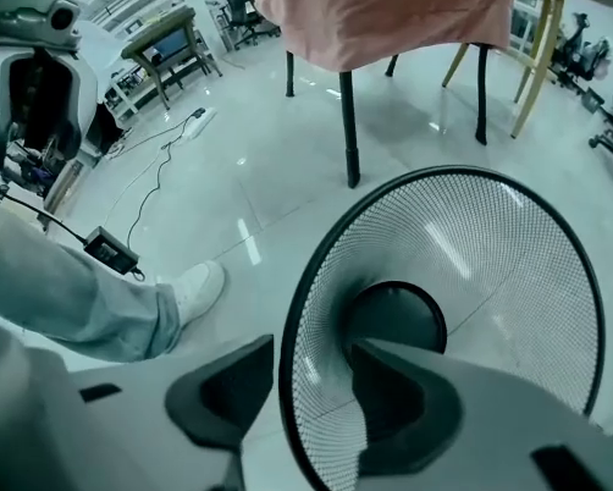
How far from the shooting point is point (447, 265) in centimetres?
31.2

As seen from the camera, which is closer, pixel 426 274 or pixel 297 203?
pixel 426 274

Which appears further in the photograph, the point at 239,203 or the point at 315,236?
the point at 239,203

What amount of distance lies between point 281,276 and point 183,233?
35.5 centimetres

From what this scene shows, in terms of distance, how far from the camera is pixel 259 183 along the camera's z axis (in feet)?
1.671

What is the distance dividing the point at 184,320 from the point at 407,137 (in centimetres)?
75.6

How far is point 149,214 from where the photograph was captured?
0.601m

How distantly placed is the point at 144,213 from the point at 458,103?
1354 millimetres

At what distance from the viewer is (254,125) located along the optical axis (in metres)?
0.663

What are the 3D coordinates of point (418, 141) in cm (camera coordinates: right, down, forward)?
(32.8, -31.4, 45.7)

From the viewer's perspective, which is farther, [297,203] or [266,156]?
[266,156]

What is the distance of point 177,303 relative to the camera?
0.332 m

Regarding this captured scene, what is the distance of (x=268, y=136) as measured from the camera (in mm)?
604

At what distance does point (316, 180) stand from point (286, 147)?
0.626 ft

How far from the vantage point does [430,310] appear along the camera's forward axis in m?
0.288

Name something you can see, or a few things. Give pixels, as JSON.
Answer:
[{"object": "basket", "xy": [481, 268]}]

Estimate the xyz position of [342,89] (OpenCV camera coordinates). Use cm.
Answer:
(7.1, -32.1, 31.3)

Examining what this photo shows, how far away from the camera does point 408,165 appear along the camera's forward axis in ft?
1.404
